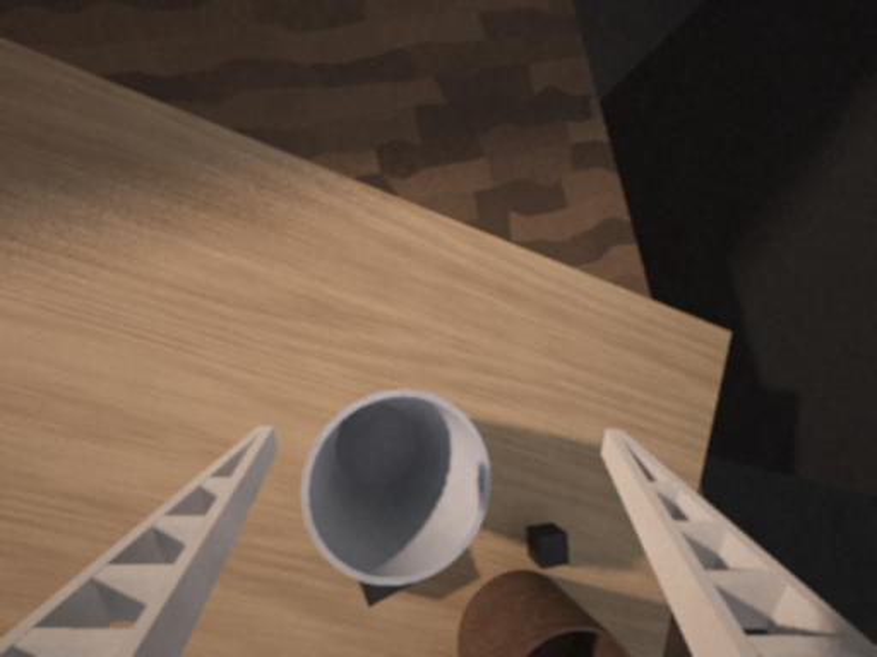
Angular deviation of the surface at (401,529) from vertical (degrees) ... 7
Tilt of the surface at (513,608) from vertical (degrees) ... 1
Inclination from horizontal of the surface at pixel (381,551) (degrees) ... 83
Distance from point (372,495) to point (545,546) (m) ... 0.116
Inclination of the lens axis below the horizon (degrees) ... 75
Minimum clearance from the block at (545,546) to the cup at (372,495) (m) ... 0.087
